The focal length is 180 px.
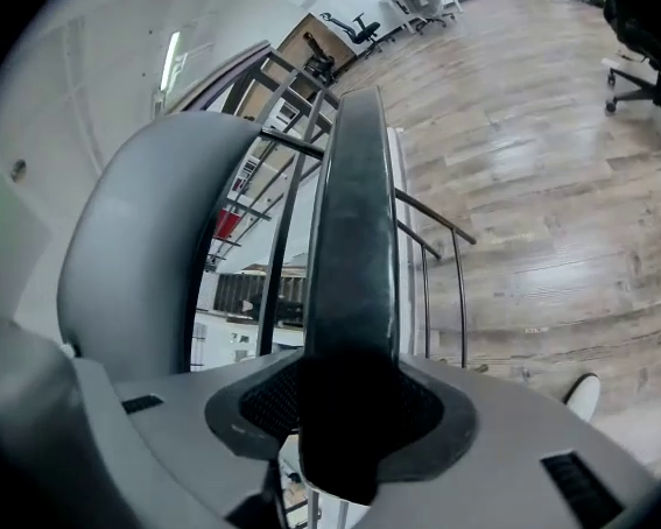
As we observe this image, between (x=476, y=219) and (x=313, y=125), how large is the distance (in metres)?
0.81

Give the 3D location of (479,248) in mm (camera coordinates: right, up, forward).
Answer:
(611, 66, 586)

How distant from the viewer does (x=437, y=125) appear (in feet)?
2.73

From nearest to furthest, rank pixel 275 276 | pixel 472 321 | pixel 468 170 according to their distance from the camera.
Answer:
pixel 275 276 → pixel 472 321 → pixel 468 170

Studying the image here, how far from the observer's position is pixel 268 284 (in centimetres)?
43.1

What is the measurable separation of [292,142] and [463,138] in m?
0.96

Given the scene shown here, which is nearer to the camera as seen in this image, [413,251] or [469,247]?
[469,247]

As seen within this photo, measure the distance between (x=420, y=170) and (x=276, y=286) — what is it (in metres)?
0.99

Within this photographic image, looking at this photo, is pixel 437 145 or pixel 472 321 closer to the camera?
pixel 472 321

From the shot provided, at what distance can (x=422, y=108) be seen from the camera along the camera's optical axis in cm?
94.5

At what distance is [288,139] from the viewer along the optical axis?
14.93 inches

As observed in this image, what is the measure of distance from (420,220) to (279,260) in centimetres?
74.0

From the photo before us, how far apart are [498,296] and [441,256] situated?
29.2cm

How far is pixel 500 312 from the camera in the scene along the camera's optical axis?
47.5cm

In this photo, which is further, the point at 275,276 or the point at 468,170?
the point at 468,170

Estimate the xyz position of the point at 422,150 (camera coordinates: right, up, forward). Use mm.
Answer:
(557, 702, 891)

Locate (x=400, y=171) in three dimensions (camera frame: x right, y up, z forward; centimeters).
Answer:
(40.7, 54.9, 92.4)

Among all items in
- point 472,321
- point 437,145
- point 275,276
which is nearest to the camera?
point 275,276

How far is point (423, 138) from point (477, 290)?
979 mm

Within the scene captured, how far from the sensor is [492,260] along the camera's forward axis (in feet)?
1.77

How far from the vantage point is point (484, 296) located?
536mm

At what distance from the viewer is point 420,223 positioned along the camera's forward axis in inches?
32.80

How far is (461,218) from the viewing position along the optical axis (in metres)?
0.67
